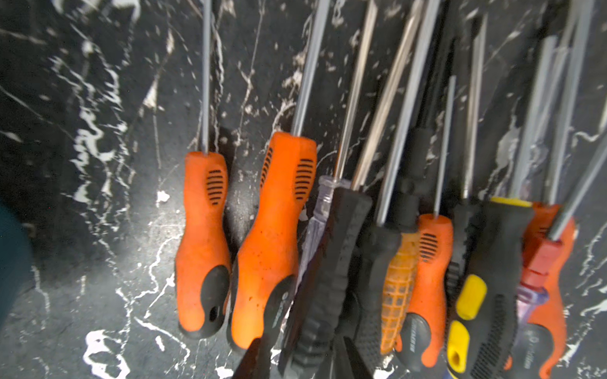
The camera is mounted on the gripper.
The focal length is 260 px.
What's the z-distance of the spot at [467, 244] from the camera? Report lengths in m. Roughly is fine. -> 0.13 m
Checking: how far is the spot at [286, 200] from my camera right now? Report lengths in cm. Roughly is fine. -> 11 cm
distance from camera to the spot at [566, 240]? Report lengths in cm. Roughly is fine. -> 12 cm
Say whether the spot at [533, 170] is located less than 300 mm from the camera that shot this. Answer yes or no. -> Yes
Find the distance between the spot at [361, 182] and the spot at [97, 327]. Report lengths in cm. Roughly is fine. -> 17 cm
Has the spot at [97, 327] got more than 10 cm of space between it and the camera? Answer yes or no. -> Yes
